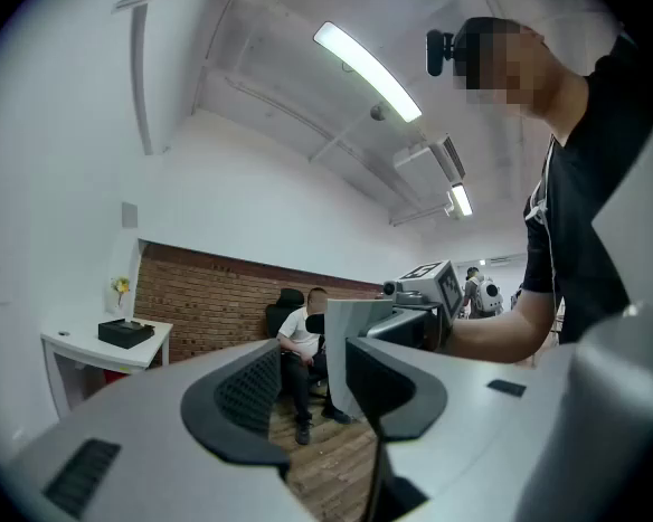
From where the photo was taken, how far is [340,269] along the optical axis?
2373 mm

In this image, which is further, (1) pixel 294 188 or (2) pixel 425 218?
(2) pixel 425 218

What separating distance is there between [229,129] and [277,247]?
5.134ft

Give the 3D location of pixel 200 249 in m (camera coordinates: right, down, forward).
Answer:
(-1.132, -0.103, 1.297)

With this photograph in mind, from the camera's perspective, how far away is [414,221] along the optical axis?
3.930 meters

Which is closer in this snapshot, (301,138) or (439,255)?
(301,138)

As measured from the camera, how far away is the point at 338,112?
66.32 inches

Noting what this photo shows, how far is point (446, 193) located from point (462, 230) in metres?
2.152

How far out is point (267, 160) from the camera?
181.3cm

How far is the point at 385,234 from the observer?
3300 millimetres

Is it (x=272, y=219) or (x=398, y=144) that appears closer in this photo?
(x=272, y=219)

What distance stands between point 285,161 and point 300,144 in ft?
1.131

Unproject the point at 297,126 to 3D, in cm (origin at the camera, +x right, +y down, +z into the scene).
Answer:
(-33.7, -167.9, 176.1)

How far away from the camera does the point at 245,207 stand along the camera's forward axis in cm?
160.2

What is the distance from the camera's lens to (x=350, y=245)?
2575 millimetres

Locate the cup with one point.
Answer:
(343,352)

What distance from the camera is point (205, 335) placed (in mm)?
1316

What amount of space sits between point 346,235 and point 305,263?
85.7 cm
